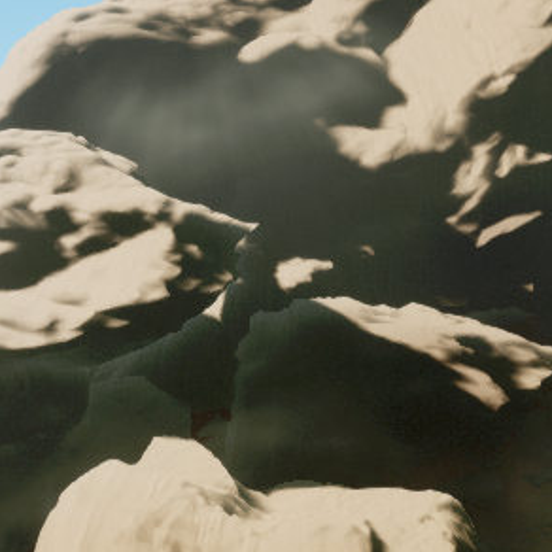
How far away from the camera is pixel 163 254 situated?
3266 cm

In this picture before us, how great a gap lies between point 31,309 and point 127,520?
14.5 meters

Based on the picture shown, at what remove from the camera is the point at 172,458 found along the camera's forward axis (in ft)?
79.9

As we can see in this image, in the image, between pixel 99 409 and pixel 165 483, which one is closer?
pixel 165 483

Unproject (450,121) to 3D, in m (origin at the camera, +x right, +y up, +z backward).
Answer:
(19.85, 17.73, -66.94)

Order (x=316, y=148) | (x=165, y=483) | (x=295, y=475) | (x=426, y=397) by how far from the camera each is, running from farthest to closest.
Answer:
(x=316, y=148)
(x=295, y=475)
(x=426, y=397)
(x=165, y=483)

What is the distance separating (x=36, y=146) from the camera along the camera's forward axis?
41.7 meters

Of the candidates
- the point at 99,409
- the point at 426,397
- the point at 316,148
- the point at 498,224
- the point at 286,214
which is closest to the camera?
the point at 426,397

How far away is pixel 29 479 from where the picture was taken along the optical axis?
36.6 meters

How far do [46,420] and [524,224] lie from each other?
50.9m

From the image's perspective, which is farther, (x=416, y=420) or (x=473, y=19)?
(x=473, y=19)

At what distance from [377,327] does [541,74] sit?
4016 centimetres

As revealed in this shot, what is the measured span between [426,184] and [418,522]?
185 ft

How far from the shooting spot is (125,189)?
121 ft

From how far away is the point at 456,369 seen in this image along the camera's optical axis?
3622 centimetres

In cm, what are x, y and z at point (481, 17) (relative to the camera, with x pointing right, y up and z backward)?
(2409, 3034, -6693)

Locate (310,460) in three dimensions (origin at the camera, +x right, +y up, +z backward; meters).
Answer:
(1.93, -9.95, -36.65)

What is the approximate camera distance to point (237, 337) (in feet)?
193

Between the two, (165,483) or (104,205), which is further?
(104,205)

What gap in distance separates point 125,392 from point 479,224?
40.6 meters

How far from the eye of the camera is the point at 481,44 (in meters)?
65.7

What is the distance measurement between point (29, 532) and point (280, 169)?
50.0 m

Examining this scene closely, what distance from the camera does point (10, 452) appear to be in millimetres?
37681
